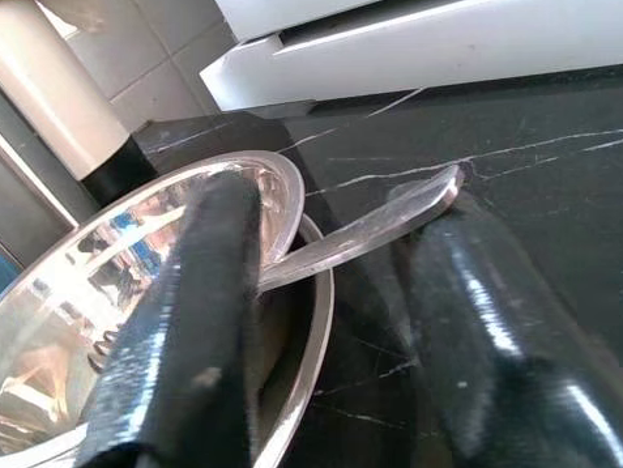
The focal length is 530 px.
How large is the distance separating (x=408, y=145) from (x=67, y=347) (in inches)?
7.55

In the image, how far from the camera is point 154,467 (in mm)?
66

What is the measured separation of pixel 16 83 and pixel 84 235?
208 mm

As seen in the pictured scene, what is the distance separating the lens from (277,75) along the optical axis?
47.0 cm

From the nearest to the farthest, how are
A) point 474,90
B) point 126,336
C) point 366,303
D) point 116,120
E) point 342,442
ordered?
point 126,336, point 342,442, point 366,303, point 474,90, point 116,120

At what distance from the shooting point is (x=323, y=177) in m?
0.30

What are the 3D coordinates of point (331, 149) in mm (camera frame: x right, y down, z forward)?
(12, -52, 324)

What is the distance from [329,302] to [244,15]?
372mm

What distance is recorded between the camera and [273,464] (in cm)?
12.6

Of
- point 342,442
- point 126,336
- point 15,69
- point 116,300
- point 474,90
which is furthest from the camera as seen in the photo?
point 15,69

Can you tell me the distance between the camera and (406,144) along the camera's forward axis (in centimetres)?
28.5

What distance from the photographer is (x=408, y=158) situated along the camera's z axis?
0.27 meters

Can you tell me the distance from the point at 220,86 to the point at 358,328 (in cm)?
42.0

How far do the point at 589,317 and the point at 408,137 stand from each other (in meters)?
0.16

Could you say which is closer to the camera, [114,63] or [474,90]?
[474,90]

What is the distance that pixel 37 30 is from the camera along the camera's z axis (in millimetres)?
391

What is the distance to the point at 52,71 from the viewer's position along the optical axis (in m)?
0.40

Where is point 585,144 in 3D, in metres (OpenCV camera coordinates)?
(0.110, -0.036, 0.216)

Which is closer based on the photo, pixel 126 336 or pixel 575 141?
pixel 126 336

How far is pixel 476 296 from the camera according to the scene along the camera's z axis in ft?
0.22

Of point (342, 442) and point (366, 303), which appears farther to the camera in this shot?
point (366, 303)

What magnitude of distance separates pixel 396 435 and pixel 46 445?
9.0 cm

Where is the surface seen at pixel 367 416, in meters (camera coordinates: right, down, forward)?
(0.016, 0.053, 0.155)
